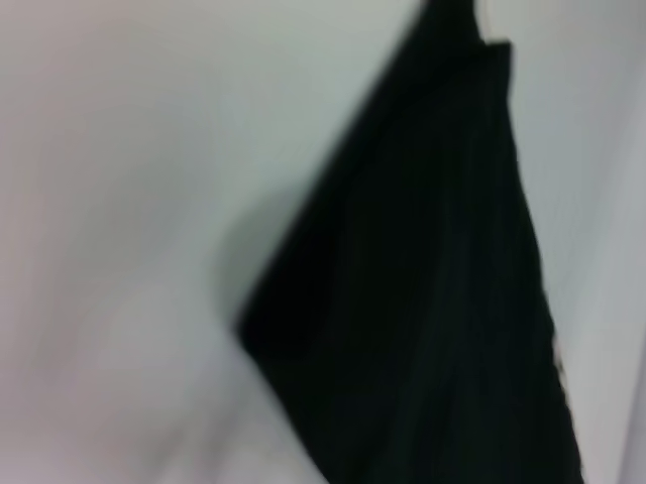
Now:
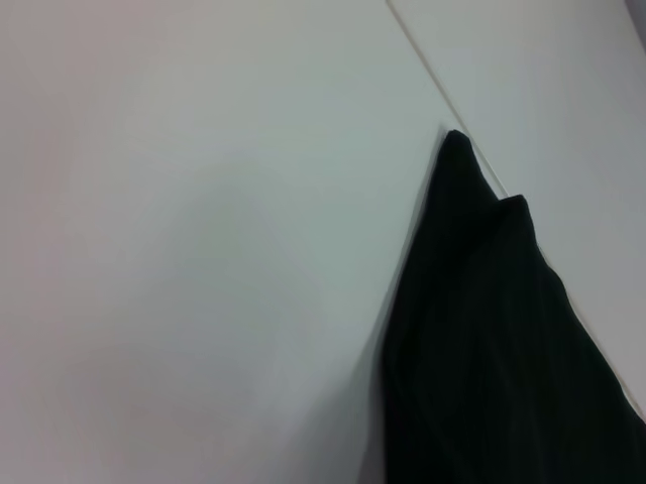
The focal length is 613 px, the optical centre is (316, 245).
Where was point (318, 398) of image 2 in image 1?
[289, 174]
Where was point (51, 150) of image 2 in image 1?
out of view
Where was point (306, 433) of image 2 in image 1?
[272, 200]
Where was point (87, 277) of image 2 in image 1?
out of view
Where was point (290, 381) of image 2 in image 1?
[268, 148]
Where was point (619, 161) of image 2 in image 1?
[600, 76]
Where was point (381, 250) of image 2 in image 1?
[375, 62]
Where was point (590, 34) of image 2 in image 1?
out of view
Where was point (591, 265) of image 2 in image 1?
[548, 161]
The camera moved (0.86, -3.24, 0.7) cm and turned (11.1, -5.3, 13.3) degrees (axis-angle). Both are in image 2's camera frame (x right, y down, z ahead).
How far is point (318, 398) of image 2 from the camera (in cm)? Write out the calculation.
Same point in image 1: (289, 174)
Lens distortion: small
Without the rotation = (289, 174) rotated by (-11.1, 5.3, -13.3) degrees = (344, 294)
Parallax in y = 294 − 398 = -104 px
Pixels from centre = 294 − 245 = 49 px
Depth = (focal length × move down − pixels from centre × move ahead) ÷ parallax = (613 × (-3.24) − 49 × 0.7) ÷ (-104) = (-1986.12 − 34.3) ÷ (-104) = -2020.42 ÷ (-104) = 19.4 cm
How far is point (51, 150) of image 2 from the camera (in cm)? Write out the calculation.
Same point in image 1: out of view, so can't triangulate
Depth by eye ≈ 14.4 cm
